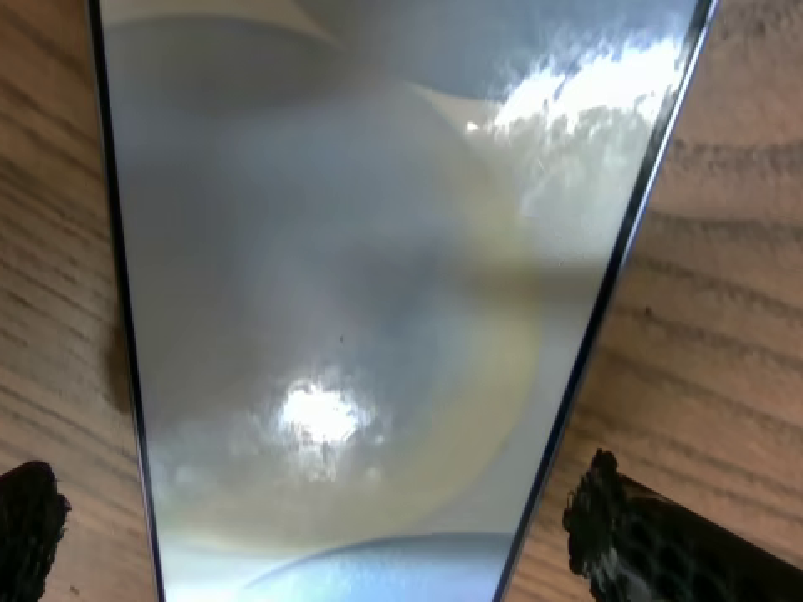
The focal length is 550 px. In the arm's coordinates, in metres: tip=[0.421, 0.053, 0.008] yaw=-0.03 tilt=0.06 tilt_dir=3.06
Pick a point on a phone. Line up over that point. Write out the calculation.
Phone: pixel (385, 156)
Where the gripper would land: (323, 467)
Offset right in the image ≈ 0.008 m
Offset up in the image ≈ 0.057 m
Image right, in the arm's axes = (cos(yaw), sin(yaw)) = (cos(-0.03), sin(-0.03)) = (1.000, -0.030)
Image up, in the arm's axes = (-sin(yaw), cos(yaw)) = (0.030, 1.000)
Move = offset right × image right + offset up × image up = 0.008 × (1.000, -0.030) + 0.057 × (0.030, 1.000) = (0.010, 0.057) m
Target = tip + move = (0.421, 0.053) + (0.010, 0.057) = (0.431, 0.110) m
Length of the move = √(0.010² + 0.057²) = 0.058 m
Lined up before moving (within 0.02 m)? 0.058 ≥ 0.02, so no
